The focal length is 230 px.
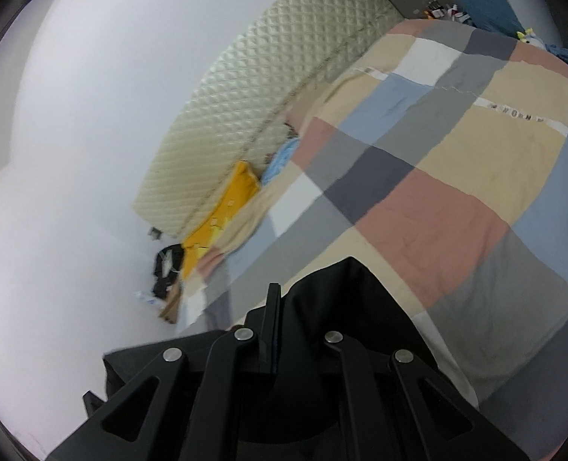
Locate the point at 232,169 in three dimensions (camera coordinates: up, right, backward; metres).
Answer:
(0.299, -0.249, -1.079)

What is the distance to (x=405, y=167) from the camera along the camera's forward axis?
1.352 ft

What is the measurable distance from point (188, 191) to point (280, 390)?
3.996 ft

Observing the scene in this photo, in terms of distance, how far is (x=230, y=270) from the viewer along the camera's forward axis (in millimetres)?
822

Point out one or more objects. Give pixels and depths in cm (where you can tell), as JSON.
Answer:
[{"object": "quilt", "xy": [440, 164], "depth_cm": 34.6}, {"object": "black garment", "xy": [346, 295]}]

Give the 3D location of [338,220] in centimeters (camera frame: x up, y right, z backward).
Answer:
(2.3, 12.1, -50.5)

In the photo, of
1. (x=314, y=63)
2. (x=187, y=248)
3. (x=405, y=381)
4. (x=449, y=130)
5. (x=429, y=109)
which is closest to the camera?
(x=405, y=381)

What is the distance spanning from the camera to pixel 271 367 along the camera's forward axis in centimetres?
7.1

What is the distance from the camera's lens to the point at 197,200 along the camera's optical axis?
117.6 centimetres

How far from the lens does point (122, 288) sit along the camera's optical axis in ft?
4.272

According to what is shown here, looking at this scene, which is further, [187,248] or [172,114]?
[187,248]

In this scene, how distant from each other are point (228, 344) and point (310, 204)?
0.561 m

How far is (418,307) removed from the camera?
0.272 metres

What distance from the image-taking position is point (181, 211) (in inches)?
47.73

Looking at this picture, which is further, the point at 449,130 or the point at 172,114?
the point at 172,114

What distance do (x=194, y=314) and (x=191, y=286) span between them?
163 mm

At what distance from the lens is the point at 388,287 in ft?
1.078

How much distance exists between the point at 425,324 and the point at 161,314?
1.589 m
